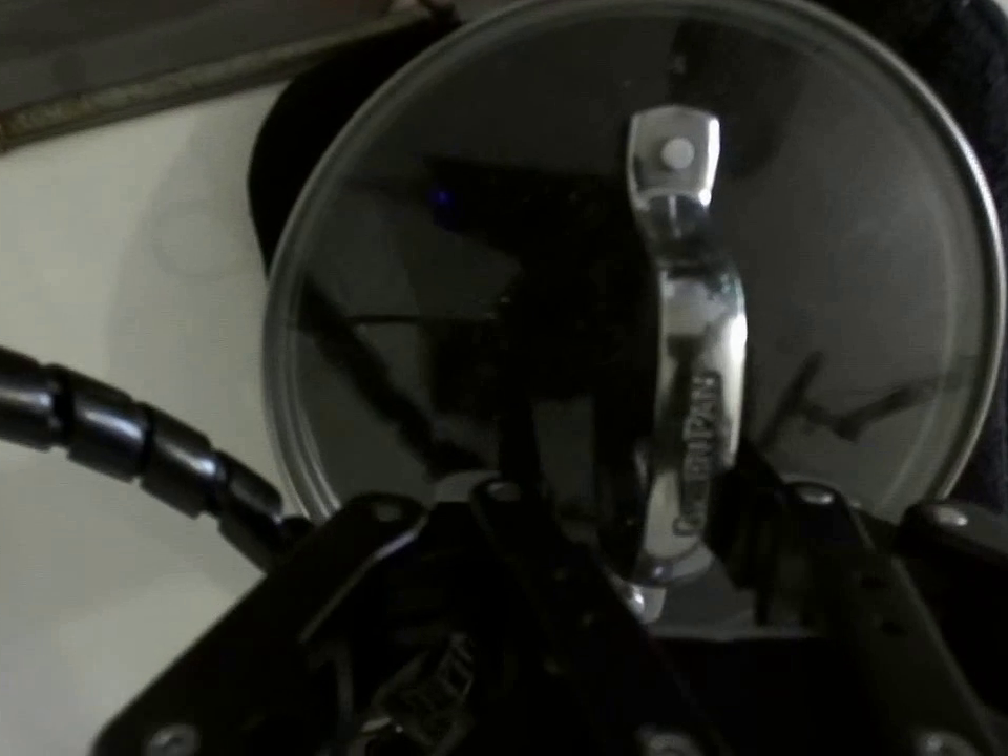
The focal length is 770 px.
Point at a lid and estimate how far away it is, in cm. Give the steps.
Position in the image: (459, 264)
Edges: (278, 259), (999, 255)
Span in the image = √((999 − 278)² + (259 − 255)²) = 721 px
Actual span ≈ 16.4 cm
Depth = focal length × actual span / span in the image = 770 × 16.4 / 721 = 17.5 cm
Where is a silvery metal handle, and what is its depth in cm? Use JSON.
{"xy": [688, 455], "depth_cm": 14.5}
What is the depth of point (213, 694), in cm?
8.3
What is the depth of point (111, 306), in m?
0.190
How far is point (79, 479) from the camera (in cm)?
20.4
